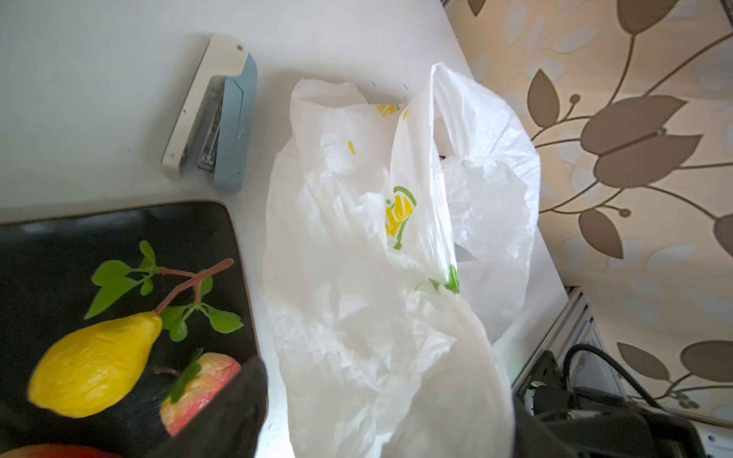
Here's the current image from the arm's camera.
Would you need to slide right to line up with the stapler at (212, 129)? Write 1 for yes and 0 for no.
0

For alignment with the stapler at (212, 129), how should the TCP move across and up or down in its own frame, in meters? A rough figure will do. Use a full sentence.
In gripper coordinates, pointing the fingers straight at the stapler at (212, 129) calls for a shift of 0.15 m left and 0.06 m up.

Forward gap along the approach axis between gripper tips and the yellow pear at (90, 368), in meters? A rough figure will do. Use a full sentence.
The yellow pear at (90, 368) lies ahead of the gripper tips, along the gripper axis, by 0.05 m.

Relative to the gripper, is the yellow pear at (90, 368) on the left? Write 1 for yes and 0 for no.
1

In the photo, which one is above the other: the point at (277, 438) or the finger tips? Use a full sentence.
In the photo, the finger tips are above the point at (277, 438).

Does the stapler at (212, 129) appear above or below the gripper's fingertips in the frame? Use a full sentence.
In the frame, the stapler at (212, 129) is above the gripper's fingertips.

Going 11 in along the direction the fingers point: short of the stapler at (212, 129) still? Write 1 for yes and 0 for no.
0

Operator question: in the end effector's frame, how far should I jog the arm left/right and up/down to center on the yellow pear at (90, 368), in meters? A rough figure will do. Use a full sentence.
The alignment correction needed for the yellow pear at (90, 368) in gripper coordinates is 0.17 m left and 0.05 m down.

